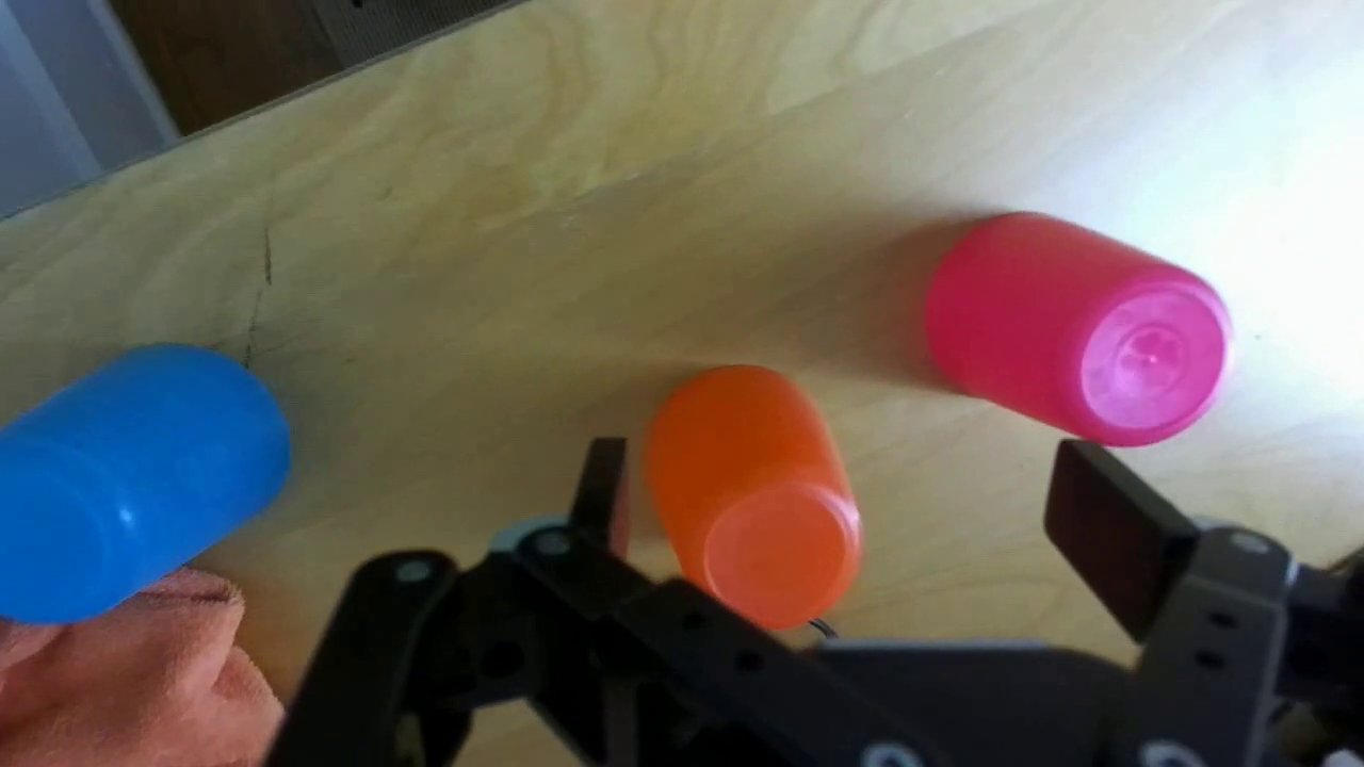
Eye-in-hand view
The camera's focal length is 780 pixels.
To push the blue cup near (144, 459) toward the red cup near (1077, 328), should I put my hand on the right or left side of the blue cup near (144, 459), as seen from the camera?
Left.

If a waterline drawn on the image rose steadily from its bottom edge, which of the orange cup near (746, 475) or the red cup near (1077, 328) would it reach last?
The red cup.

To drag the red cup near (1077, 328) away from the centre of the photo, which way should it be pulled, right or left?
Right.

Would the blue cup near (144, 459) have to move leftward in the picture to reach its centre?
No.

